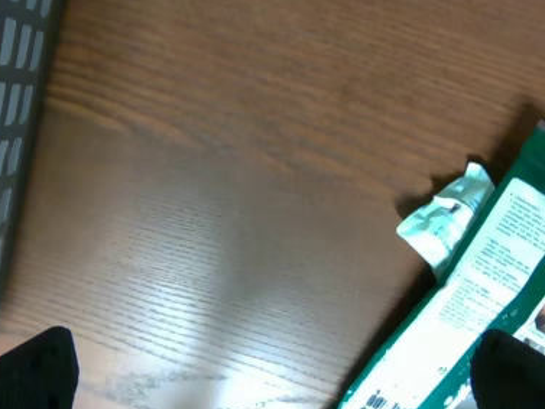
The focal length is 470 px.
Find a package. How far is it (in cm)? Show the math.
Location: (432, 229)
Edges: (418, 251), (492, 184)
Size in pixels = sqrt((492 - 418)^2 + (251 - 184)^2) = 100 px
Physical size ≈ 7.6 cm
Depth = focal length * physical size / size in pixels = 470 * 7.6 / 100 = 35.7 cm
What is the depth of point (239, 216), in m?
0.380
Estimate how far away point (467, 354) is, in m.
0.361
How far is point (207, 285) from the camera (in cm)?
38.8
